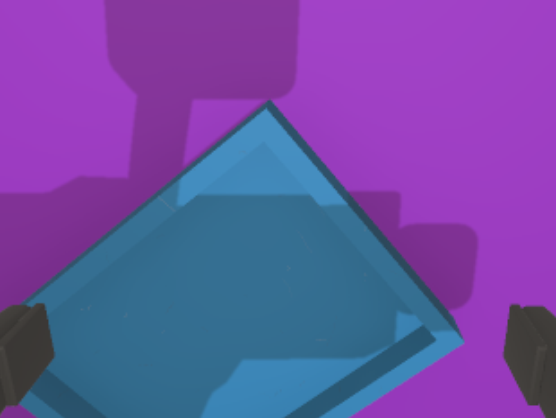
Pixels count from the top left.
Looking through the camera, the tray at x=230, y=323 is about 7.1 in away.
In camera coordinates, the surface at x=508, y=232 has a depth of 6.5 in.
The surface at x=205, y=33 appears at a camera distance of 5.8 in.
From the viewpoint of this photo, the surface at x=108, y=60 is 6.0 in away.
